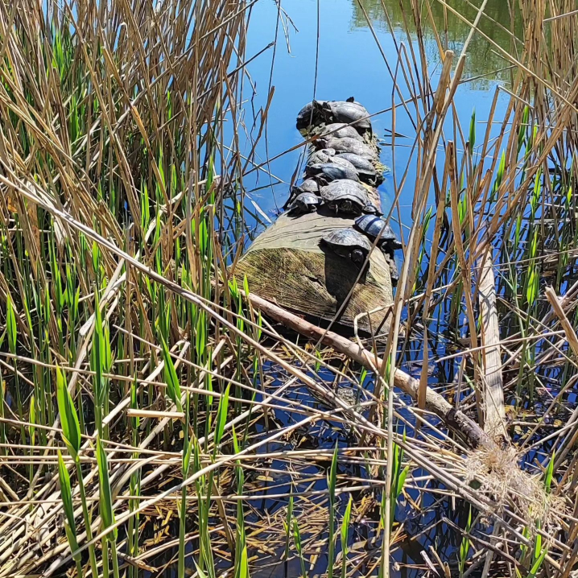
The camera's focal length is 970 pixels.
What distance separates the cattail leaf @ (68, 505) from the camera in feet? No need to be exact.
8 feet.
